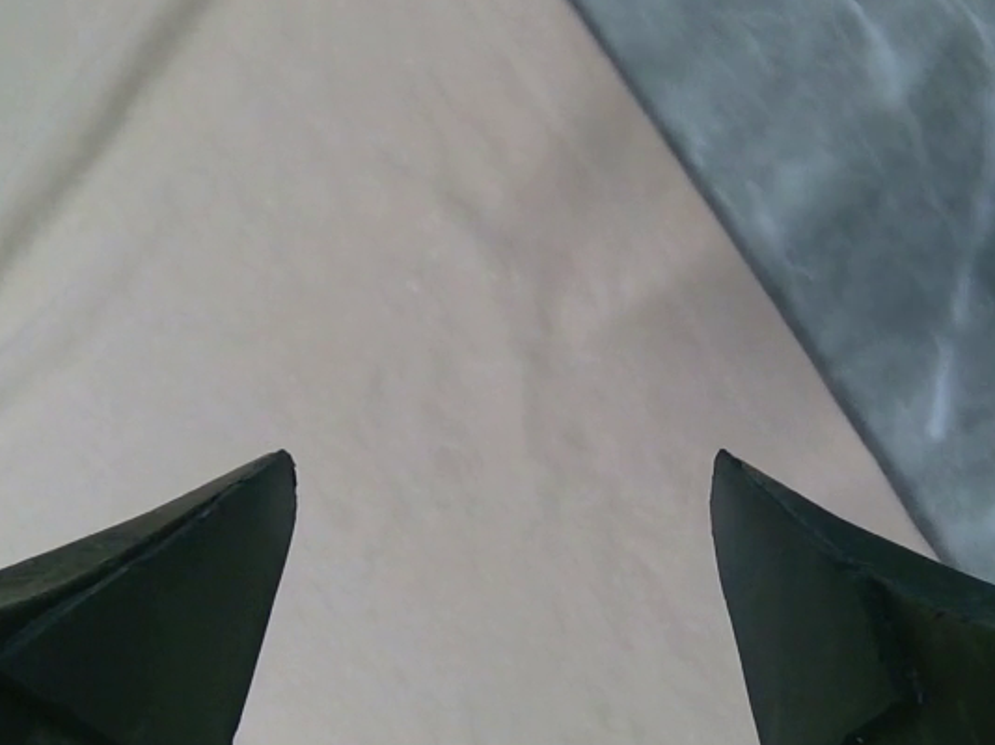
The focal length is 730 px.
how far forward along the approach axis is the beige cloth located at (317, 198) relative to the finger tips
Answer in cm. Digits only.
12.0
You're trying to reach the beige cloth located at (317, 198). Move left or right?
left
